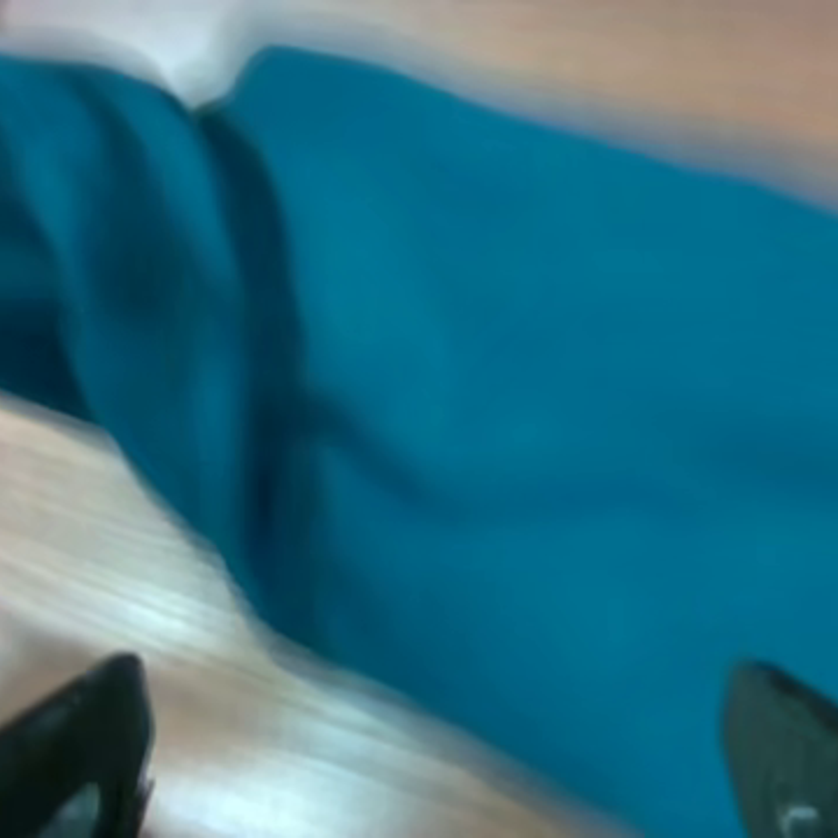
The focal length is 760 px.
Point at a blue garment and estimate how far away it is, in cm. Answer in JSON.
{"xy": [590, 422], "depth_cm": 33.5}
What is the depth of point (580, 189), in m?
0.337
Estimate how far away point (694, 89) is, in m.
0.322
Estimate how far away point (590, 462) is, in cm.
33.5
